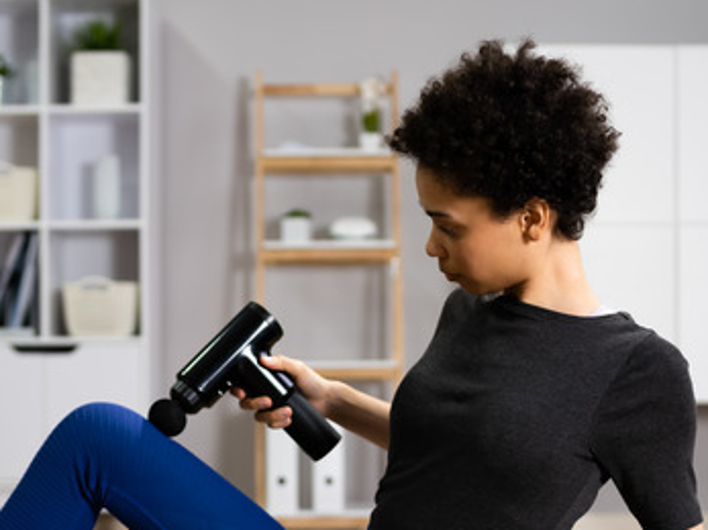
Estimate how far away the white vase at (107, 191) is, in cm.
441.0
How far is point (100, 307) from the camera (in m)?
4.328
